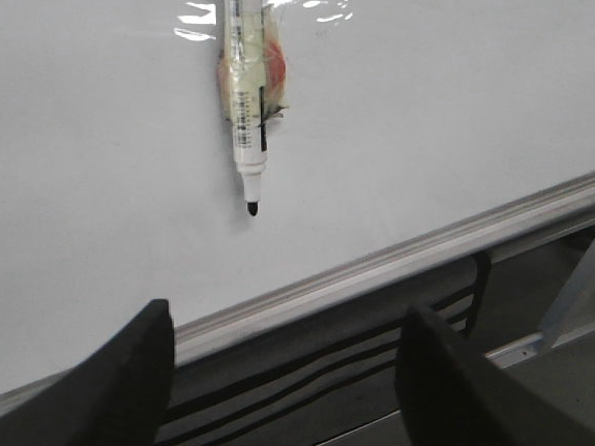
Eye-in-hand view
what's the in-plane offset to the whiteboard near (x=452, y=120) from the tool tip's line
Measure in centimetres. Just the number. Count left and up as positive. [-8.7, 1.4]
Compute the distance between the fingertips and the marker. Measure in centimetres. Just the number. 12.6
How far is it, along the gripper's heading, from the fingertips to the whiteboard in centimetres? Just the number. 16.0
